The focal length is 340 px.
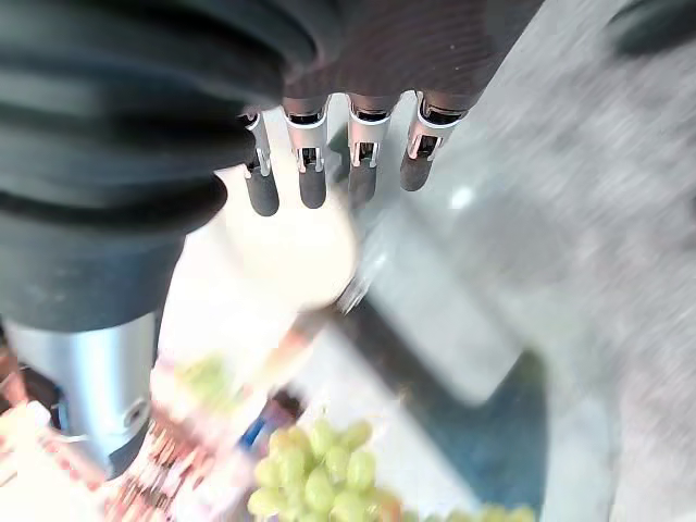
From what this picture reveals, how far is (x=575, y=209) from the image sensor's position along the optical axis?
569mm

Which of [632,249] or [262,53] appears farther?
[632,249]

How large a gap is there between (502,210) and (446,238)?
125 millimetres

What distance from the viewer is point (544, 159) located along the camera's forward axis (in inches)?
21.99

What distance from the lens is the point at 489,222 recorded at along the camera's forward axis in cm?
65.8

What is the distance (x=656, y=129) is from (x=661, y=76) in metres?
0.068

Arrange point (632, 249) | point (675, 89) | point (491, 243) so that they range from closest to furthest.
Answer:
point (675, 89) < point (632, 249) < point (491, 243)

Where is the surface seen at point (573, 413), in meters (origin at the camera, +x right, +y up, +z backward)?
(0.548, -0.310, -0.770)

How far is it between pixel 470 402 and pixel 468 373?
7.7 cm

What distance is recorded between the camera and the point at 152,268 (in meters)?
0.058

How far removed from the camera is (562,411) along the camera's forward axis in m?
0.781

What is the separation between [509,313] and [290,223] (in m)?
0.569

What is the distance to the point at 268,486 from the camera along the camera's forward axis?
26.6 cm

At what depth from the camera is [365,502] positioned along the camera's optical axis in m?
0.250

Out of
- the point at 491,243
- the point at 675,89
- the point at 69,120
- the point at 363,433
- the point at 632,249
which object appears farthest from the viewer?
the point at 491,243

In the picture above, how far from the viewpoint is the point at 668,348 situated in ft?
1.958

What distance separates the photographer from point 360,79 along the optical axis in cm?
7.6

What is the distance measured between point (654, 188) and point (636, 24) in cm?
22.7

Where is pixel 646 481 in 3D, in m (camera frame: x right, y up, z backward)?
(0.710, -0.460, -0.752)

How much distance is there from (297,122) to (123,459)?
11.5 centimetres

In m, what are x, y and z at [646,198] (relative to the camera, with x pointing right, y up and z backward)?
(0.477, 0.117, -0.513)

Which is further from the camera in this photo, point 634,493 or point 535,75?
point 634,493

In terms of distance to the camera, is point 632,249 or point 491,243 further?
point 491,243
